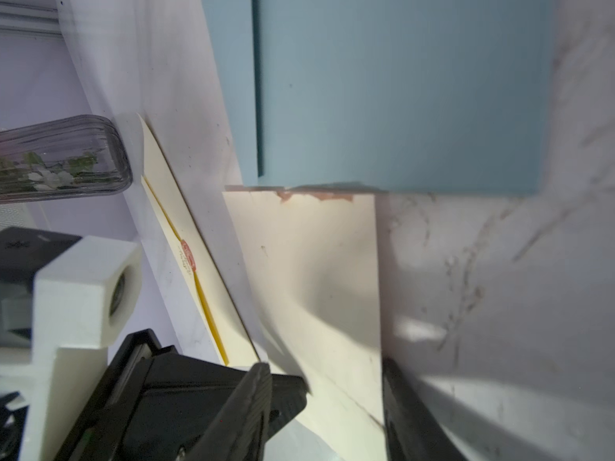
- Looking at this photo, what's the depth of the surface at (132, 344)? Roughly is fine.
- Roughly 17 cm
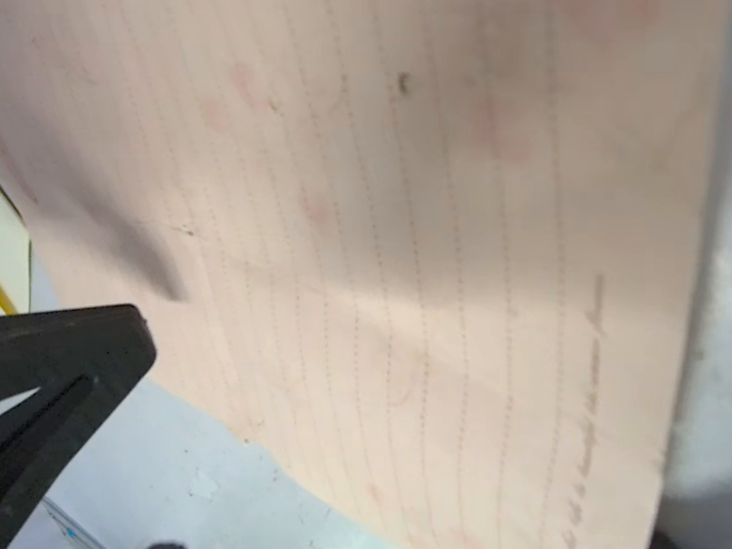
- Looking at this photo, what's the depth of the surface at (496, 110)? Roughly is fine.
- Roughly 7 cm
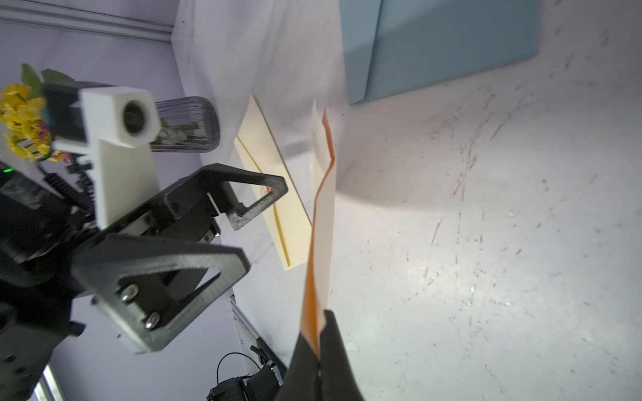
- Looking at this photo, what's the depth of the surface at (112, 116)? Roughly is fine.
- Roughly 13 cm
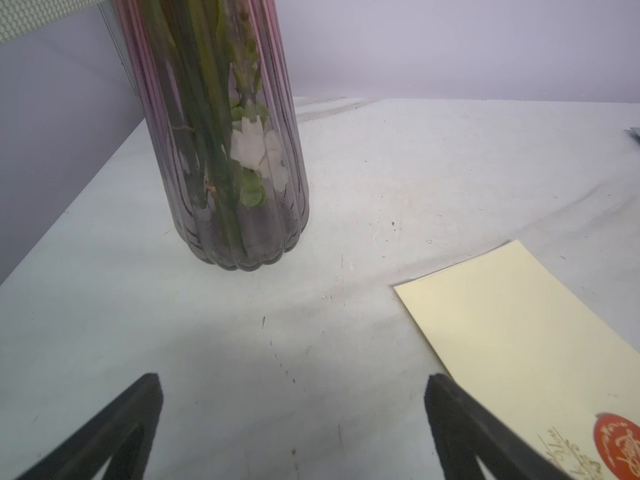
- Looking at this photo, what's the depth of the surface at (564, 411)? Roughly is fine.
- Roughly 15 cm
